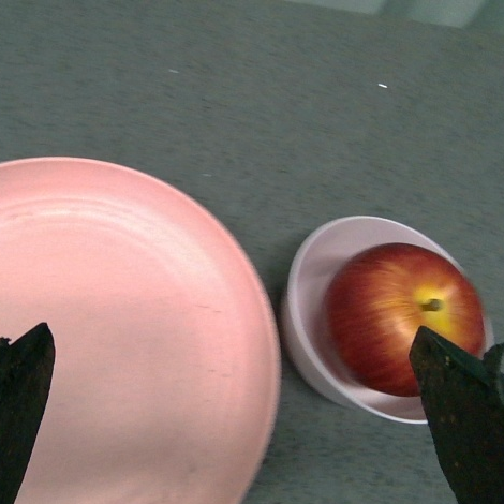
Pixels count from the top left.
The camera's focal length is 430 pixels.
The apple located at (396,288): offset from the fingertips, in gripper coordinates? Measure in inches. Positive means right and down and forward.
(+4, +2, +4)
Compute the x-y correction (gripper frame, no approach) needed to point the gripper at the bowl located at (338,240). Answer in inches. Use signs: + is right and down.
(+3, +2)
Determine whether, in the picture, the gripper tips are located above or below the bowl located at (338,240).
below
